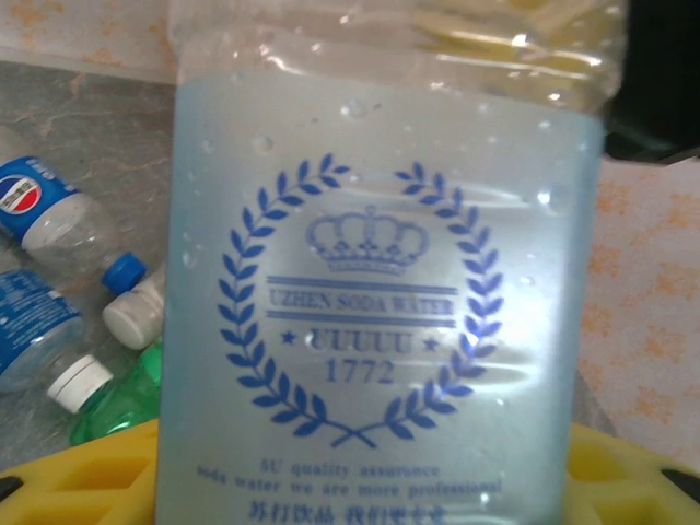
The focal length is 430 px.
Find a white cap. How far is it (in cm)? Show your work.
Position in the image: (83, 377)
Edge pixels: (65, 370), (90, 395)
Apparent span = √((90 − 65)² + (395 − 370)²) = 35 px
True span ≈ 2.1 cm
Distance from the camera = focal length × true span / apparent span = 430 × 2.1 / 35 = 25.8 cm
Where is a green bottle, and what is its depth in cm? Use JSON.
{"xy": [111, 405], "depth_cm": 25.9}
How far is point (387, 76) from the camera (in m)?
0.051
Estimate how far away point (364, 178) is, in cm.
5.0
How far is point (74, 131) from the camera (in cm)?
40.5
